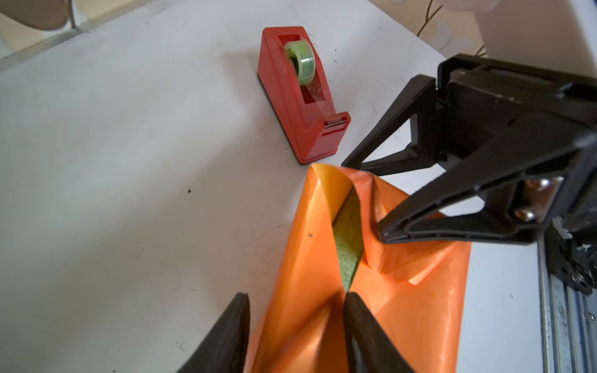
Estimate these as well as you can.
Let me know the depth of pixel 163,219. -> 208 mm.
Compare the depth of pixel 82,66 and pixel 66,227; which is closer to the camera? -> Pixel 66,227.
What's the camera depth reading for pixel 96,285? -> 176 mm.
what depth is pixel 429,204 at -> 100 mm.
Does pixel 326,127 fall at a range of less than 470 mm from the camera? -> Yep.
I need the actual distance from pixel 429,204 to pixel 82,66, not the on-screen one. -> 374 mm.
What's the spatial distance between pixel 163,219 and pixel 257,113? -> 166 mm.
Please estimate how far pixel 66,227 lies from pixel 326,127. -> 258 mm.
